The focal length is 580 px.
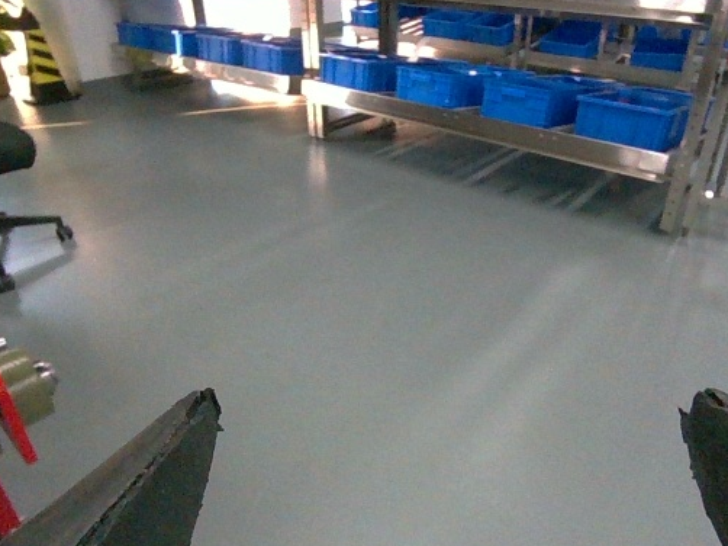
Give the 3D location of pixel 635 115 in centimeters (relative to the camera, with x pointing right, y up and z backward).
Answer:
(101.5, 58.9, -212.2)

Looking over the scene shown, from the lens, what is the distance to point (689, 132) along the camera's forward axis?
2.105 metres

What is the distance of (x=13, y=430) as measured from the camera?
1.552ft

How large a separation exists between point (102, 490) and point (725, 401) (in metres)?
0.095

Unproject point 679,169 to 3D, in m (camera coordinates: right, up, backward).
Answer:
(1.212, 0.400, -2.173)

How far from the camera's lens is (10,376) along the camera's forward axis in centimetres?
47.9

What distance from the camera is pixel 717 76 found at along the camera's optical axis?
6.799ft

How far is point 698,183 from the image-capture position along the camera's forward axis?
2198 mm

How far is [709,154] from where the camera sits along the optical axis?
213.8cm

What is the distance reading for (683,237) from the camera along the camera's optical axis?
2.299 m

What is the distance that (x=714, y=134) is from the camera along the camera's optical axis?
2.099m

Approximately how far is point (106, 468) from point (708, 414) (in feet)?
0.301

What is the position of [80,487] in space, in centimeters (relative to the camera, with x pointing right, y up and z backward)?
(-3.6, -2.8, -7.6)

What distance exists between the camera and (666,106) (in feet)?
8.007
